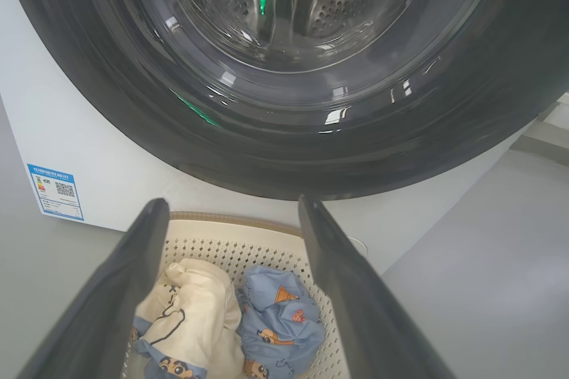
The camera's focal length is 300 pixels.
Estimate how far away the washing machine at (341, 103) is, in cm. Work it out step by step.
True size ~ 56.4 cm
Endpoints: (4, 103), (550, 103)
Size in the image = 550 - 4 = 546 px
Distance = focal length * true size / size in the image = 300 * 56.4 / 546 = 31.0 cm
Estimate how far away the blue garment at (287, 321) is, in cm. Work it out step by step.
True size ~ 10.5 cm
Endpoints: (240, 323), (317, 321)
Size in the image = sqrt((317 - 240)**2 + (323 - 321)**2) = 77 px
Distance = focal length * true size / size in the image = 300 * 10.5 / 77 = 40.9 cm
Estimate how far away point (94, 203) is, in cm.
46.4
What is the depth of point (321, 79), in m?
0.33
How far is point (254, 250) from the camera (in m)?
0.46
